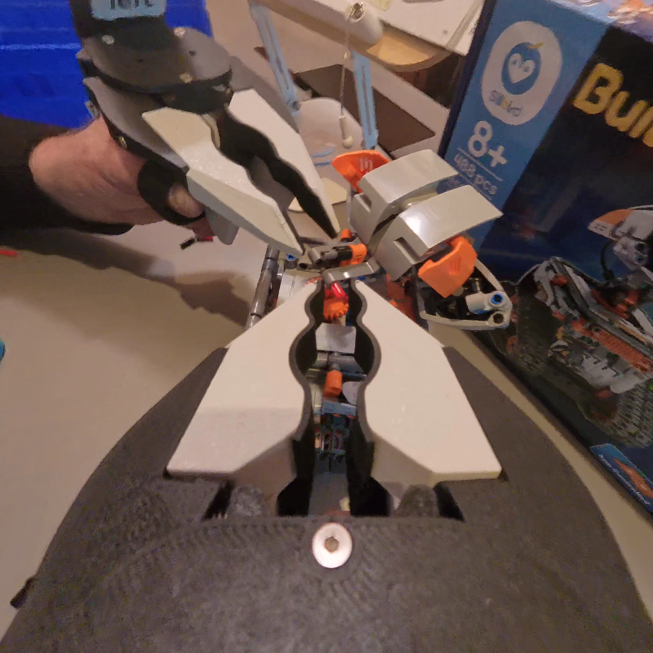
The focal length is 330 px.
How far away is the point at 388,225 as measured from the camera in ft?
0.542

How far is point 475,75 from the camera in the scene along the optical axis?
0.190m

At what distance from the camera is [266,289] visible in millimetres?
188

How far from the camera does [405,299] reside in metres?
0.181

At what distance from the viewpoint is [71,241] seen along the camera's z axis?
0.345 metres

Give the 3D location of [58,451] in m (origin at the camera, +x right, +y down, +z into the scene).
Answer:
(-0.190, 0.088, 0.247)

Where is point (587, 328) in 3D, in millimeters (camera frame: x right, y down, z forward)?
(166, 1, 206)

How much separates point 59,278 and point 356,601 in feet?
1.263

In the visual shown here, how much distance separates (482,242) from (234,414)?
0.768 feet

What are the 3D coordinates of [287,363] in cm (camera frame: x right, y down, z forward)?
(-1.0, 0.9, 8.9)

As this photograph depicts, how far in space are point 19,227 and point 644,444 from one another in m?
0.528

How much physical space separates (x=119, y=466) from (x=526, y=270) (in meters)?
0.246

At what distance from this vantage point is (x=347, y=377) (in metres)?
0.174

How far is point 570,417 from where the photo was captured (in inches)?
10.09

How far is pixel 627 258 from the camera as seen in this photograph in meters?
0.168

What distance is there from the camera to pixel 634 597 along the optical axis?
0.048 metres

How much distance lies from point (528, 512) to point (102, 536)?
71 millimetres

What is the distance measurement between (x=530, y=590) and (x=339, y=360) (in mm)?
125
